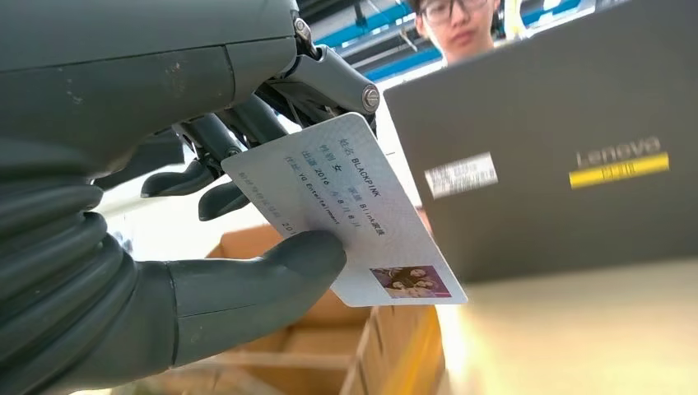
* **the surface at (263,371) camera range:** 18.2 centimetres
